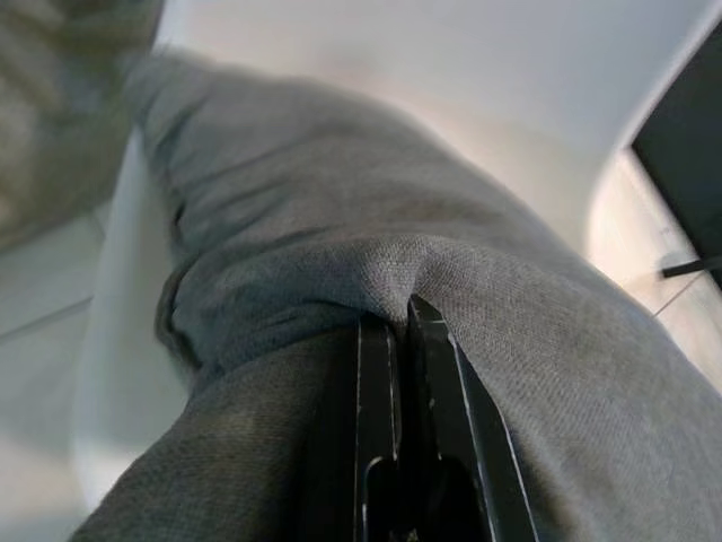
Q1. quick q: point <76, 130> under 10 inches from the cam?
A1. No.

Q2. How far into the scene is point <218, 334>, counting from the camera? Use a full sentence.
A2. Point <218, 334> is at a depth of 126 millimeters.

